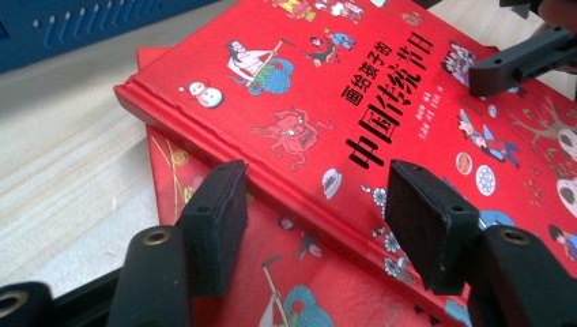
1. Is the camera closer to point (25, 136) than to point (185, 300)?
no
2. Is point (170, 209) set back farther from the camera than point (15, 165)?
no
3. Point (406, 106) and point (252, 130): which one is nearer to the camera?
Should be point (252, 130).
